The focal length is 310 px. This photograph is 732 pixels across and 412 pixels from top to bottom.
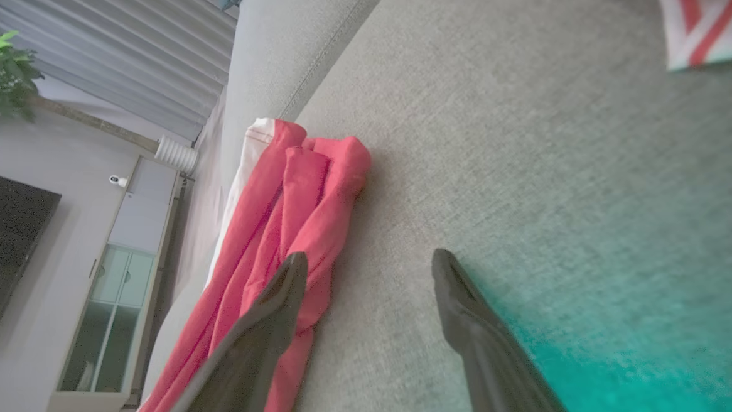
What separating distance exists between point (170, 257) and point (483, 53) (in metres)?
2.982

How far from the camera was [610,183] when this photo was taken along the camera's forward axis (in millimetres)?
78

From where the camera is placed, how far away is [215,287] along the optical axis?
17.5 centimetres

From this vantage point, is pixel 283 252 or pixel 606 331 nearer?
pixel 606 331

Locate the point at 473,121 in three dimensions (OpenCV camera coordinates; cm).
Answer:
(4.0, -3.1, 11.8)

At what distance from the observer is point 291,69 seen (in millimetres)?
471

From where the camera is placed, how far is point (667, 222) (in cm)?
6.7

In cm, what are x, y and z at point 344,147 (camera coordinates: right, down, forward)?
(-0.9, -2.5, 14.0)

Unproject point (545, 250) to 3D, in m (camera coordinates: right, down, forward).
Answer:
(0.049, 0.012, 0.084)

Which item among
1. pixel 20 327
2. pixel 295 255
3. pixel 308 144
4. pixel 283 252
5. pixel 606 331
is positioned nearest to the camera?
pixel 606 331

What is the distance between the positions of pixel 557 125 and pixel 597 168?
19mm

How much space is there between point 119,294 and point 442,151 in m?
2.511

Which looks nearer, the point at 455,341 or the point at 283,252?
the point at 455,341

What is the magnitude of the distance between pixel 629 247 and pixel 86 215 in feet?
10.587

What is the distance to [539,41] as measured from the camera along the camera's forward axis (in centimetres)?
10.9

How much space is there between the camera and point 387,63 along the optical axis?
0.185 m

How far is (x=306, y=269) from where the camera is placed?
0.100 meters

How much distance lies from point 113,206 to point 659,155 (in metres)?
3.312

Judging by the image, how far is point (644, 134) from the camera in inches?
3.00

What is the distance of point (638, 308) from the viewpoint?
6.5 centimetres

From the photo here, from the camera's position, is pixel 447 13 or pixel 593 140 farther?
pixel 447 13

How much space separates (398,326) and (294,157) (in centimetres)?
10.0

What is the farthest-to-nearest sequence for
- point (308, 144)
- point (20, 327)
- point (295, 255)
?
point (20, 327) → point (308, 144) → point (295, 255)
